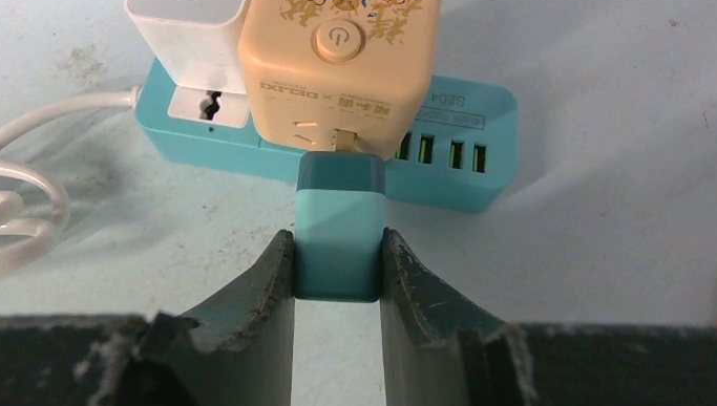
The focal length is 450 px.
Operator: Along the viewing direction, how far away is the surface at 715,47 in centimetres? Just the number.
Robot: 25
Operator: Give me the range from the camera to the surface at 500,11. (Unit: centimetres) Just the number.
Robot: 25
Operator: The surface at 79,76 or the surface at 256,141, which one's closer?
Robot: surface at 256,141
